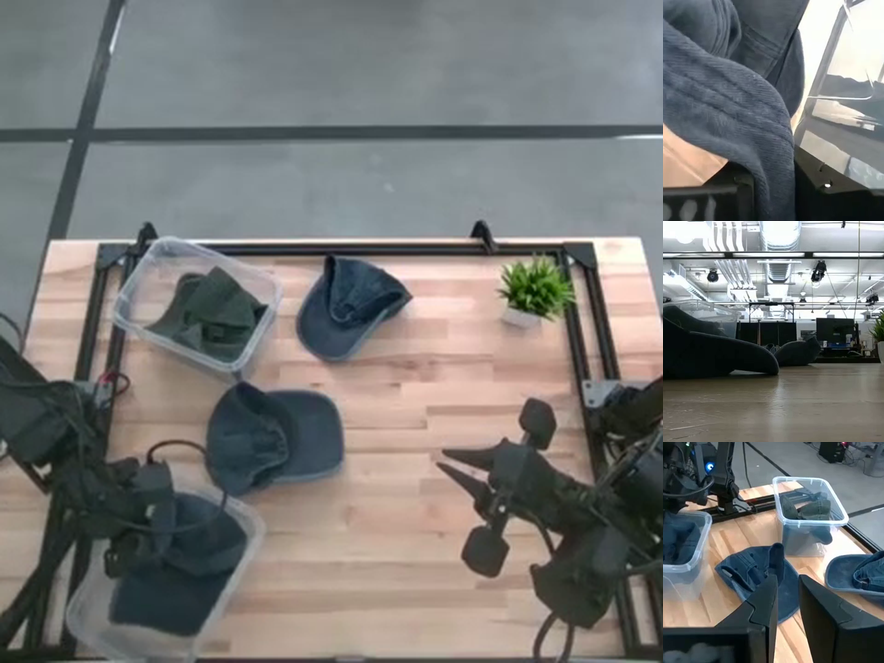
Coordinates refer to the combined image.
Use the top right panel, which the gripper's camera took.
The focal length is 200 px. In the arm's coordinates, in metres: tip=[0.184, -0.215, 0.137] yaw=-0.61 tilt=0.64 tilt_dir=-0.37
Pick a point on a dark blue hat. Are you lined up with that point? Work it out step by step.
Dark blue hat: pixel (709, 92)
Where the gripper would land if lowered straight down: (693, 110)
Gap right in the picture ≈ -0.035 m, after correcting for the viewing angle (in raw pixels, the point is right of the landing spot)
Gap up in the picture ≈ 0.033 m
Picture right, in the arm's axes = (cos(yaw), sin(yaw)) = (cos(-0.61), sin(-0.61)) = (0.820, -0.573)
Picture up, in the arm's axes = (-sin(yaw), cos(yaw)) = (0.573, 0.820)
Move = gap right × picture right + gap up × picture up = -0.035 × (0.820, -0.573) + 0.033 × (0.573, 0.820) = (-0.010, 0.047) m
Goal = tip + move = (0.184, -0.215) + (-0.010, 0.047) = (0.174, -0.168) m
Length of the move = √((-0.010)² + 0.047²) = 0.048 m
Lined up (within 0.02 m)? 0.048 ≥ 0.02, so no
